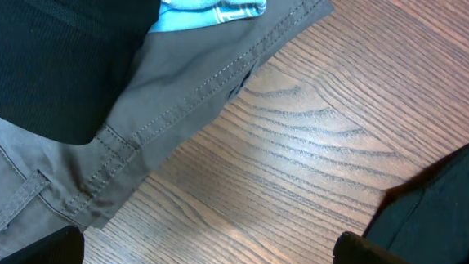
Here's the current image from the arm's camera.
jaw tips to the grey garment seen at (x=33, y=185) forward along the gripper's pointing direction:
54 mm
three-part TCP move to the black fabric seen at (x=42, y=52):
left: 71 mm, up: 59 mm, forward: 47 mm
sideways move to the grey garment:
left: 100 mm
